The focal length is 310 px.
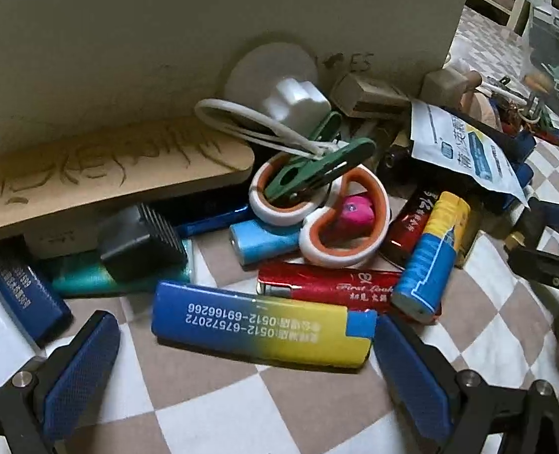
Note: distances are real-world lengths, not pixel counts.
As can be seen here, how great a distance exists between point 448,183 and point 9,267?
0.228 m

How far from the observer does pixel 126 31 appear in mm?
90

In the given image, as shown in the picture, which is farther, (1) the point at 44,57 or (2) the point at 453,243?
(2) the point at 453,243

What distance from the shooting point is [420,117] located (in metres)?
0.167

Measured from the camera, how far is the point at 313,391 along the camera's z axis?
0.321 ft

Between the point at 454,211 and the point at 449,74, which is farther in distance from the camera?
the point at 449,74

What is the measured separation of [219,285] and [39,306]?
0.076m

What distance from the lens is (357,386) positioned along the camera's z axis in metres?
0.100

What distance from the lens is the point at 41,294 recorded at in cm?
9.2

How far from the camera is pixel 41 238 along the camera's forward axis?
0.100m

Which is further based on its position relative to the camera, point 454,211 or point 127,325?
point 454,211

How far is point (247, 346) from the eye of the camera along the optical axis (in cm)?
9.9

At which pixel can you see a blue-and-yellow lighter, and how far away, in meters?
(262, 331), 0.100 meters

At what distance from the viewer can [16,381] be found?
0.173 ft

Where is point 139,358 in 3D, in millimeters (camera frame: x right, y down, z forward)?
(-50, 49, 97)

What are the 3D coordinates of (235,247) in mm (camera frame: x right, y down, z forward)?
(-18, 9, 128)

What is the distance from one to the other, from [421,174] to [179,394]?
171 mm

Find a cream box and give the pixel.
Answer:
(197, 29)

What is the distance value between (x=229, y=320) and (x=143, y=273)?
0.121 ft

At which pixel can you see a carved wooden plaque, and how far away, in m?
[82,189], 0.099 m
